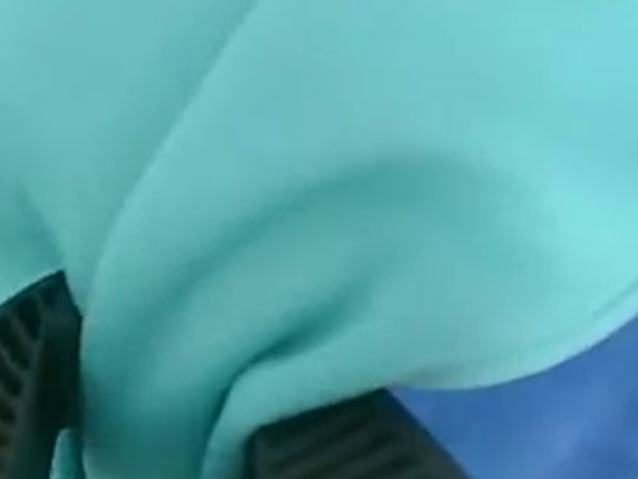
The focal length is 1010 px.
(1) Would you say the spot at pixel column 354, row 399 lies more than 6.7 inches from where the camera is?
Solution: no
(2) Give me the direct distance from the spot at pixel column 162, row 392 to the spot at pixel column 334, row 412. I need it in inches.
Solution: approx. 1 inch
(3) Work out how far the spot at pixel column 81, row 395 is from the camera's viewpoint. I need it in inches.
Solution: approx. 5 inches
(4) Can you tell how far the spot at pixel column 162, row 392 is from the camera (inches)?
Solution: approx. 5 inches
